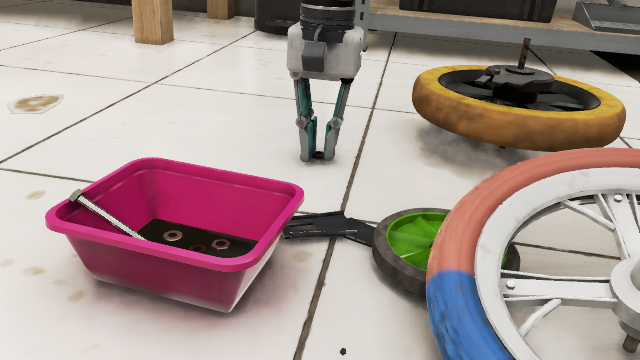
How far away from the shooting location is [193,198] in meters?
0.477

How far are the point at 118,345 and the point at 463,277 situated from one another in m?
0.238

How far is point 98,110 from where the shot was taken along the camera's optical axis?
31.12 inches

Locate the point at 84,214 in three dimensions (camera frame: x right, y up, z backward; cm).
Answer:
(-18.6, -2.7, -41.2)

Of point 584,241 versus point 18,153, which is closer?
point 584,241

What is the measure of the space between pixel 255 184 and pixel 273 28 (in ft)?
3.628

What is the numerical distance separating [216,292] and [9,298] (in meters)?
0.160

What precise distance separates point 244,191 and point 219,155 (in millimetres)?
213

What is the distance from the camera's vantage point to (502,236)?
0.387 m

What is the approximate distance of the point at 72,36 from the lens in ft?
4.192

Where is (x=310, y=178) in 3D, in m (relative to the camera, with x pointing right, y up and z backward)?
(-0.011, 0.002, -0.618)

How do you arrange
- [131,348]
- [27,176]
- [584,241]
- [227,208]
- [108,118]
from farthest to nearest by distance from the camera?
[108,118] → [27,176] → [584,241] → [227,208] → [131,348]

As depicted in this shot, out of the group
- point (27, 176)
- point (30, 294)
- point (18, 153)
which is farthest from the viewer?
point (18, 153)

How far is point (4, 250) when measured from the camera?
44.5cm

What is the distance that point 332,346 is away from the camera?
36.6 centimetres

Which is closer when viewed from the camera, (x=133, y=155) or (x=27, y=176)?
(x=27, y=176)

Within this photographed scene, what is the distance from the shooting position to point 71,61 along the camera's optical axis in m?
1.052

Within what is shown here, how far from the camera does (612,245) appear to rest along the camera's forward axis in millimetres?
521

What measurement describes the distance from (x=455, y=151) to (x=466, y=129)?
9.8 centimetres

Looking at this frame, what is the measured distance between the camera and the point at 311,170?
2.099 feet

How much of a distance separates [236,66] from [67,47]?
39.6 cm

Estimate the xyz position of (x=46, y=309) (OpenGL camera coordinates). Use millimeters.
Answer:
(-200, -95, -381)
